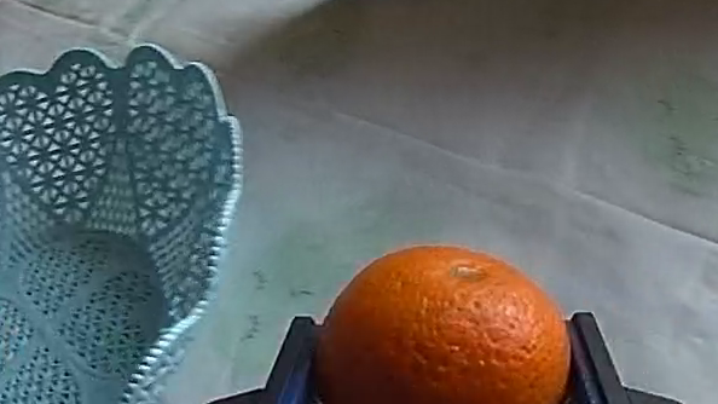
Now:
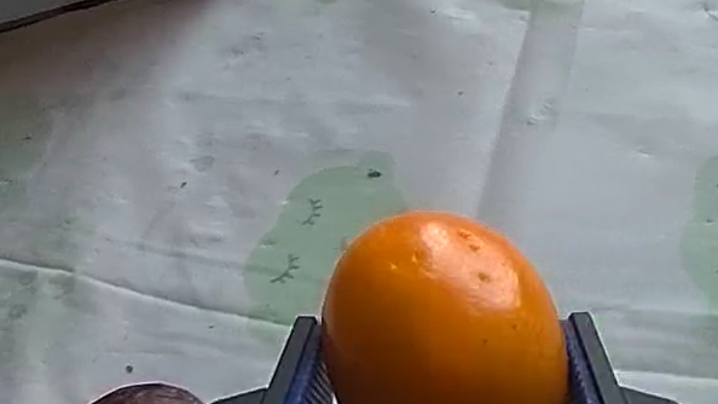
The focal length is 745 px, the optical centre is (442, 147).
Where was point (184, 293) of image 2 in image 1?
out of view
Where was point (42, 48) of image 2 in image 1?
[682, 18]
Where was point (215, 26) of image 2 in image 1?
out of view
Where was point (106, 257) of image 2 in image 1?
out of view
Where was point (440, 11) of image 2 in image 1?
out of view
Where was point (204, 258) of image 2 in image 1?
out of view
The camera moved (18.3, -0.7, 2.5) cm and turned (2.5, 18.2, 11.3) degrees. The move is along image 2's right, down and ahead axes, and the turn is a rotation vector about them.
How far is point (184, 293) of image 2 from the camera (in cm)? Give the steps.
Same point in image 1: out of view, so can't triangulate
Estimated depth ≈ 20.5 cm
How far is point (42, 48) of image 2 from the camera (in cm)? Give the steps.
Same point in image 1: (682, 18)
Lens distortion: too large to triangulate
Estimated depth ≈ 31.8 cm
